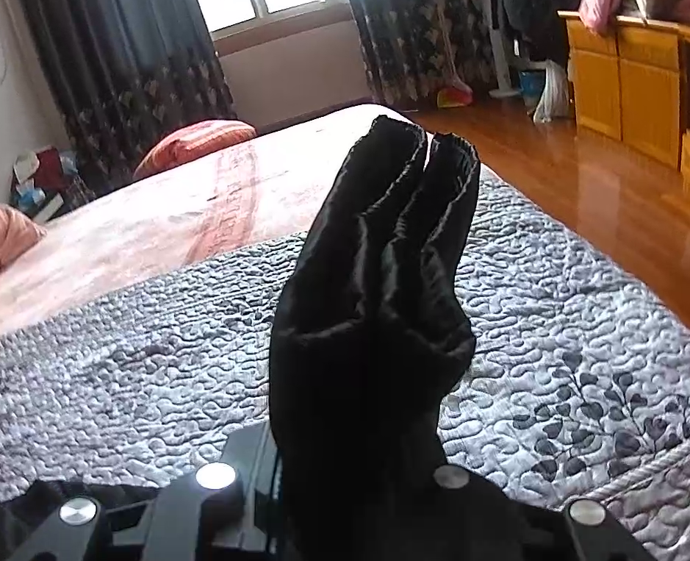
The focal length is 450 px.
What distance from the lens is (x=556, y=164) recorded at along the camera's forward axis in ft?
6.41

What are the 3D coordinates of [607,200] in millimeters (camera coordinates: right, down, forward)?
(1057, -321, 1577)

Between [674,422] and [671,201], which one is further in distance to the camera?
[671,201]

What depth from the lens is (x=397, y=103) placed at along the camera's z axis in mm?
3208

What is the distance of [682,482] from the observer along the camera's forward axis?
29.7 cm

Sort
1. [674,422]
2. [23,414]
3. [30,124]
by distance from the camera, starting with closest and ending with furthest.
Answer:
[674,422] → [23,414] → [30,124]

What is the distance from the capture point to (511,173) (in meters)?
1.98

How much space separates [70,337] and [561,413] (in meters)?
0.82

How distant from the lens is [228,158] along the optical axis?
148.9cm

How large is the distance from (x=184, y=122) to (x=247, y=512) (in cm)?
336.3

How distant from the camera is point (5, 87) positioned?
2.19 metres

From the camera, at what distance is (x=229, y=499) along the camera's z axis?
7.4 cm

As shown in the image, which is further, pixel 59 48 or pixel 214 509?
pixel 59 48

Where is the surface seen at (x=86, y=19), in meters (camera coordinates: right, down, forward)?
(-1.835, -1.881, 2.446)

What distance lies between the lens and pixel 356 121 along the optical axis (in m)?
1.46

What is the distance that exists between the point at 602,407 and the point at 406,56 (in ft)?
10.60

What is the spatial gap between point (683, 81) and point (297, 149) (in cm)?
154.0
